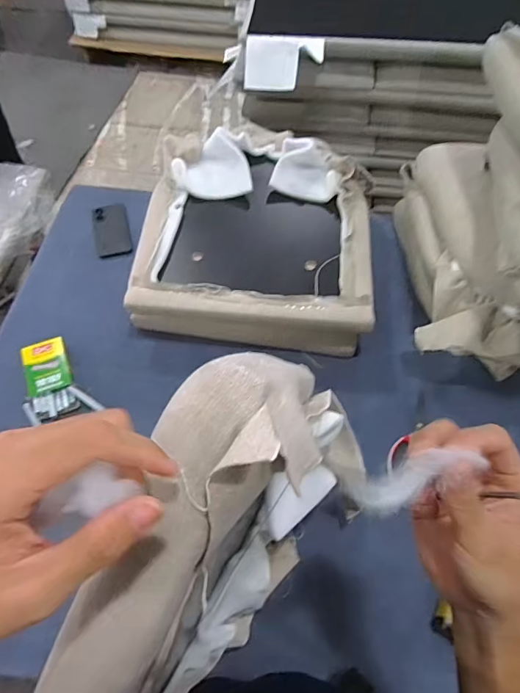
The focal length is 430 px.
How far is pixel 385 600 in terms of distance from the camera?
2.146 ft

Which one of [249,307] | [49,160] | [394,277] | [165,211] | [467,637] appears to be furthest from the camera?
[49,160]

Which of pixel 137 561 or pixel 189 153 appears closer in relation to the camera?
pixel 137 561

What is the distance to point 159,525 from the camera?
24.5 cm

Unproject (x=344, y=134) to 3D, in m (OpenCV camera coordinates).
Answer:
(0.268, -0.675, 1.385)

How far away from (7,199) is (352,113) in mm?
997

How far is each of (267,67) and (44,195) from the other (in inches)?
26.55

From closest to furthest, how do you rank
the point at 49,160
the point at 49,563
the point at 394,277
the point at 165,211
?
the point at 49,563 < the point at 165,211 < the point at 394,277 < the point at 49,160

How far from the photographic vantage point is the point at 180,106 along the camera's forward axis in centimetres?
247.5

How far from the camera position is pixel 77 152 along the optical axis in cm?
235.8

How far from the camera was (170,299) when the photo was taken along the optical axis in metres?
0.778

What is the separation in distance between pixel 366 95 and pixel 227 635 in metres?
1.351

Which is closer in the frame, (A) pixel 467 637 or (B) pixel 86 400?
(A) pixel 467 637

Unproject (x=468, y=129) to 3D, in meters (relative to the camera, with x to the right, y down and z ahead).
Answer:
(0.594, -0.617, 1.237)

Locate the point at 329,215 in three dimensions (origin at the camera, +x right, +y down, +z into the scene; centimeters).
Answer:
(14.2, -26.7, 88.7)

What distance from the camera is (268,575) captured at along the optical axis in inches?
25.39

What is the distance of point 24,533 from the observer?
0.189 meters

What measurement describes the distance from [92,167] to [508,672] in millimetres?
2469

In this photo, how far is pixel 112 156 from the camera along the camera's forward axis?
2289 millimetres

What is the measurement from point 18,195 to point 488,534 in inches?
48.10

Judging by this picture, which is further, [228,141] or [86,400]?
[228,141]

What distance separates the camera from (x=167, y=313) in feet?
2.619
